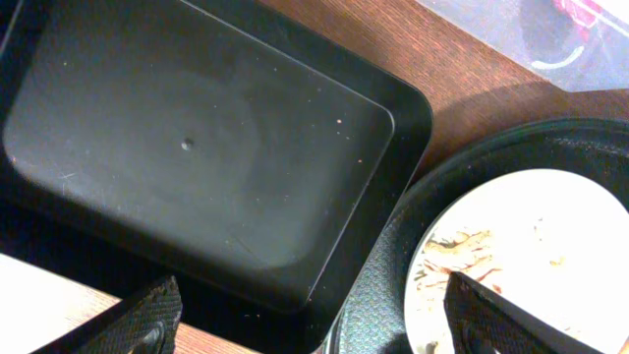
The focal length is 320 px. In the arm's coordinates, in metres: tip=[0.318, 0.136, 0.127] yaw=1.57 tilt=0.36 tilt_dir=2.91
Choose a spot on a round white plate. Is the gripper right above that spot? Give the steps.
Round white plate: pixel (553, 219)
Where the gripper would land: (297, 205)
Offset right in the image ≈ 0.197 m
Offset up in the image ≈ -0.012 m
Image right, in the arm's axes = (cos(yaw), sin(yaw)) = (cos(1.57), sin(1.57)) = (0.001, 1.000)
Image up, in the arm's axes = (-sin(yaw), cos(yaw)) = (-1.000, 0.001)
Move = offset right × image right + offset up × image up = 0.197 × (0.001, 1.000) + (-0.012) × (-1.000, 0.001) = (0.012, 0.197) m
Goal = tip + move = (0.318, 0.136) + (0.012, 0.197) = (0.330, 0.333) m
Distance to move = √(0.012² + 0.197²) = 0.197 m
Lined up (within 0.02 m)? 0.197 ≥ 0.02, so no
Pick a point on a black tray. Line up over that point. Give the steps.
Black tray: pixel (212, 144)
Where the gripper would land: (297, 205)
Offset right in the image ≈ -0.058 m
Offset up in the image ≈ 0.043 m
Image right, in the arm's axes = (cos(yaw), sin(yaw)) = (cos(1.57), sin(1.57)) = (0.001, 1.000)
Image up, in the arm's axes = (-sin(yaw), cos(yaw)) = (-1.000, 0.001)
Move = offset right × image right + offset up × image up = -0.058 × (0.001, 1.000) + 0.043 × (-1.000, 0.001) = (-0.043, -0.058) m
Goal = tip + move = (0.318, 0.136) + (-0.043, -0.058) = (0.275, 0.078) m
Distance to move = √((-0.043)² + (-0.058)²) = 0.072 m
Already lined up (within 0.02 m)? 0.072 ≥ 0.02, so no
